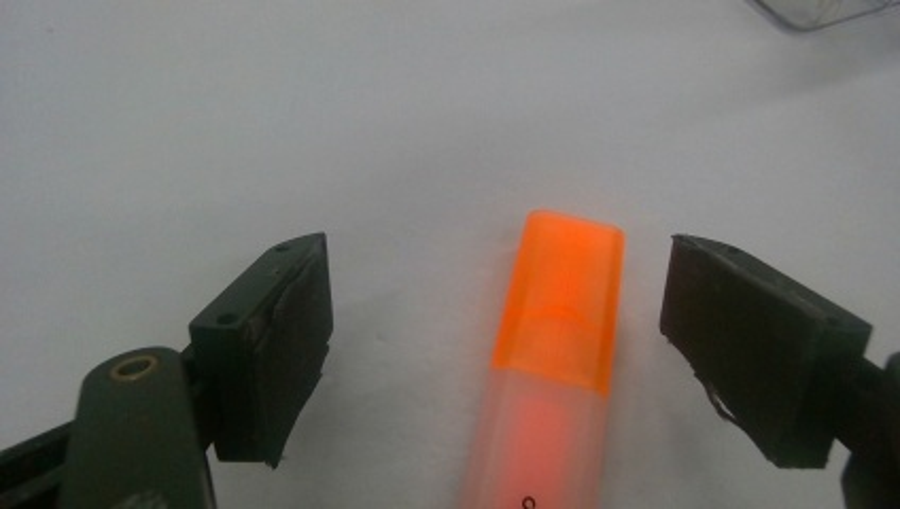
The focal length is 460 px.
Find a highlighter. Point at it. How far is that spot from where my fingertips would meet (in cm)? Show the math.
Where the fingertips would meet: at (491, 262), depth ≈ 11.2 cm
Highlighter: at (535, 461), depth ≈ 8.3 cm
Ahead = object depth - fingertip depth = 8.3 - 11.2 = -2.9 cm
Right of the fingertips ≈ 0.6 cm
Down from the fingertips ≈ 3.6 cm
Distance = √(ahead² + right² + down²) = √((-2.9)² + 0.6² + 3.6²) = 4.7 cm
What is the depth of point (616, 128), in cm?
14.6
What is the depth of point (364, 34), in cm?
16.6
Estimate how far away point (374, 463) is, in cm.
9.8
